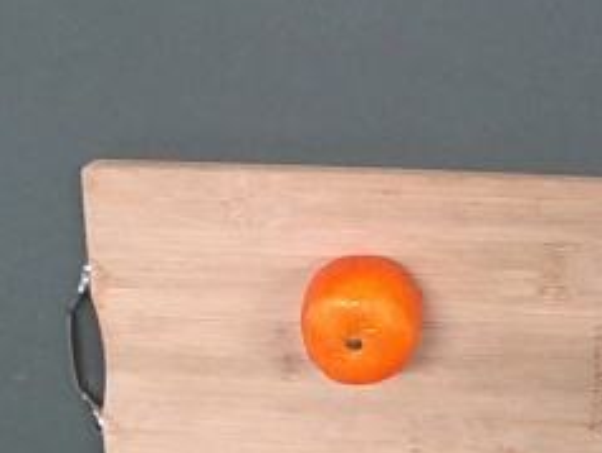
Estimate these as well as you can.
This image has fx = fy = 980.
Question: Range to the orange (cm)?
Answer: approximately 51.9 cm

Question: Determine whether the orange is wider than 10 cm. True or false?
Answer: false

